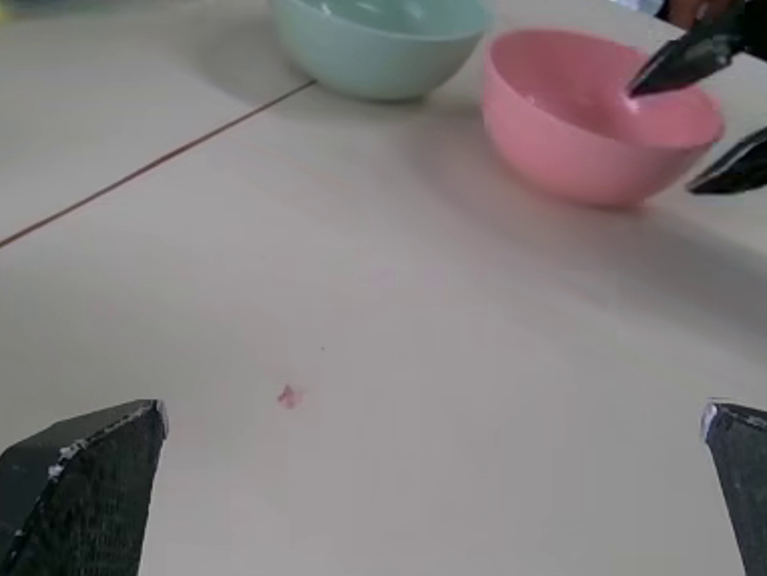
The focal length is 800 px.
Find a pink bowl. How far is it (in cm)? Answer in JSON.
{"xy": [603, 111], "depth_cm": 43.9}
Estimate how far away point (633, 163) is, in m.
0.356
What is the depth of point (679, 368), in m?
0.335
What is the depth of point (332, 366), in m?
0.287
